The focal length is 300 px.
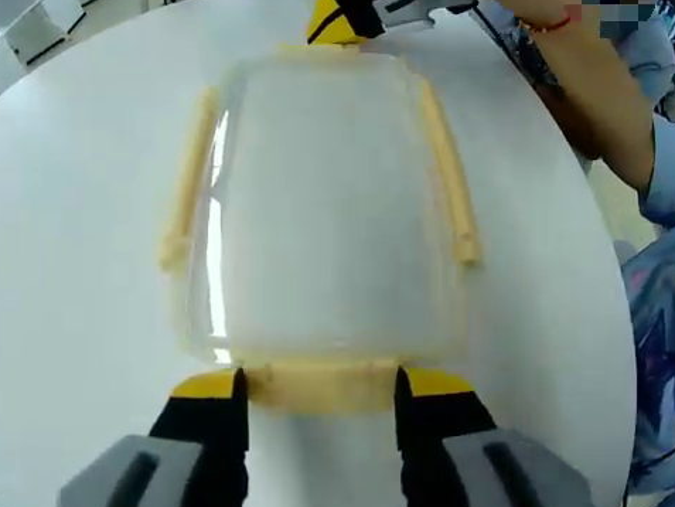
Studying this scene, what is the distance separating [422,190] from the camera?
0.508ft

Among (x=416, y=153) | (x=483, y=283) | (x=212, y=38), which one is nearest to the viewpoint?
(x=483, y=283)

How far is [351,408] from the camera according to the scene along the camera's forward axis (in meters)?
0.115

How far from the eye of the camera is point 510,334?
13.1 centimetres

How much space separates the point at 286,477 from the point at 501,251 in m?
0.156

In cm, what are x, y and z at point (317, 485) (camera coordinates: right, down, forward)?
(-0.7, 10.6, 10.5)

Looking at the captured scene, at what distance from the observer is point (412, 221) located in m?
0.149

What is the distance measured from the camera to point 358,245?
14.3 cm

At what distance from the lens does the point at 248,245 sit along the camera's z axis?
14.1 centimetres

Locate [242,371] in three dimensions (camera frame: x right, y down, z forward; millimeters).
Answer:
(-37, 48, 109)

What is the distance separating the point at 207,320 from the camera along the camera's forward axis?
128mm

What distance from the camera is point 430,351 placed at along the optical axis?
12.8 centimetres

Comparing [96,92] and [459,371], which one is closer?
[459,371]

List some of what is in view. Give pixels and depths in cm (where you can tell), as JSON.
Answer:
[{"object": "round white table", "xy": [41, 317]}, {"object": "storage box", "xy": [324, 211], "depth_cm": 14.8}]

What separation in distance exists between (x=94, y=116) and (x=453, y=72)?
30.5 cm

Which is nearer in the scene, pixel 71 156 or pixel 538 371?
pixel 538 371
